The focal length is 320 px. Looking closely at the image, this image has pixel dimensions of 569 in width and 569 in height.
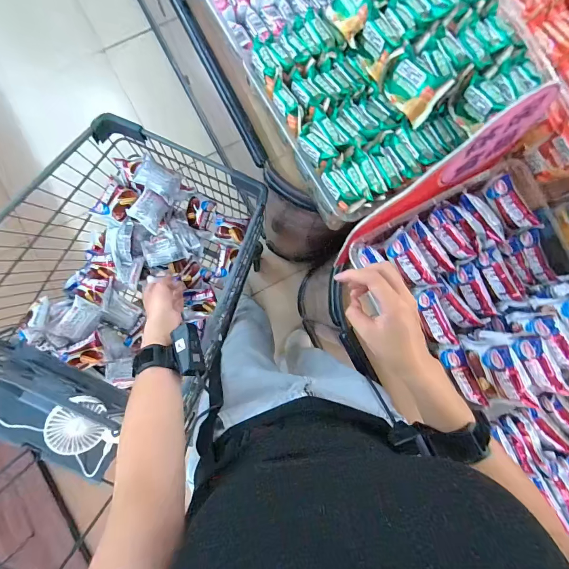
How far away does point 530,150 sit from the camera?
0.47 meters

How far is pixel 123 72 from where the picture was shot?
140.6cm

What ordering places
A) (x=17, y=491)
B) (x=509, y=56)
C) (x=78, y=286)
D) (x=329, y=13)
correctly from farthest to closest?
(x=17, y=491) > (x=78, y=286) > (x=329, y=13) > (x=509, y=56)

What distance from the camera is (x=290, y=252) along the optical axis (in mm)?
1246

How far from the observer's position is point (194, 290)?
789mm

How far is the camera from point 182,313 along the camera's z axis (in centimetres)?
79.0

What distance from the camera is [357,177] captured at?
1.397 feet

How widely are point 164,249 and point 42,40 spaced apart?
124.1cm

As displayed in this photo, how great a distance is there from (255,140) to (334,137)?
228 millimetres

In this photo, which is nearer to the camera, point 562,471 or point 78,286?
point 562,471

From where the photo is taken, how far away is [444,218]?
0.48m

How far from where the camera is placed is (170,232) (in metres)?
0.78

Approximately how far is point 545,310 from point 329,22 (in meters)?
0.51

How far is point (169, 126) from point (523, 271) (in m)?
1.52

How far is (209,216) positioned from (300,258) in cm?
49.4

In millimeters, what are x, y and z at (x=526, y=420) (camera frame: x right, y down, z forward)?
(358, 201, 472)

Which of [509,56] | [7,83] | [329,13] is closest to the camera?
[509,56]

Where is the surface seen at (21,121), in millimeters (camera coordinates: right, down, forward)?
(-1101, -682, 1334)

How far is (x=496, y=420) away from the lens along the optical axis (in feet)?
1.52

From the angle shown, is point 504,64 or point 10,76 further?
point 10,76

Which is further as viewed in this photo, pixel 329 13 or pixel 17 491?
pixel 17 491

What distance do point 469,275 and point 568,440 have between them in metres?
0.29

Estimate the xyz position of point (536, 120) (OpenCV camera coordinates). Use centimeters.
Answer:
(33.0, -21.5, 41.8)
